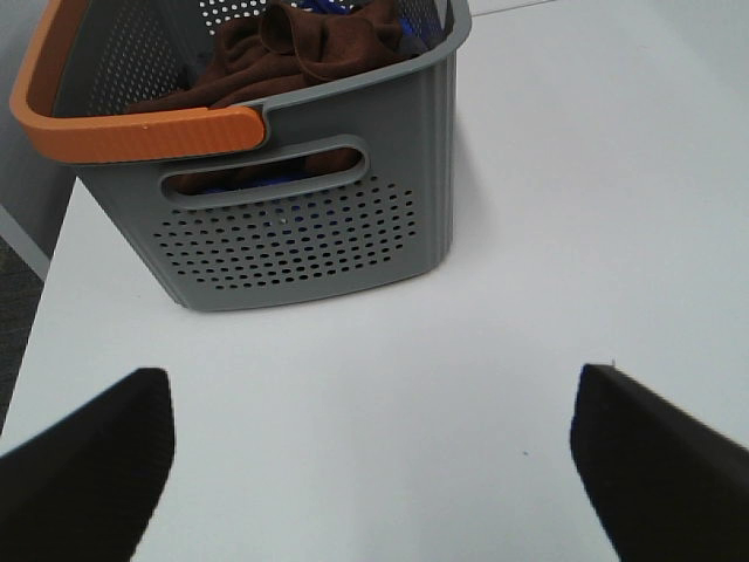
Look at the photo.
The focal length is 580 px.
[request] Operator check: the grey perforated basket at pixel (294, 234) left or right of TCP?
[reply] Left.
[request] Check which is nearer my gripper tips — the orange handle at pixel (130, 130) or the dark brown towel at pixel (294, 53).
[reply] The orange handle.
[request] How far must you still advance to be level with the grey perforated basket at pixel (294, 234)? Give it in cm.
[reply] 25.8 cm.
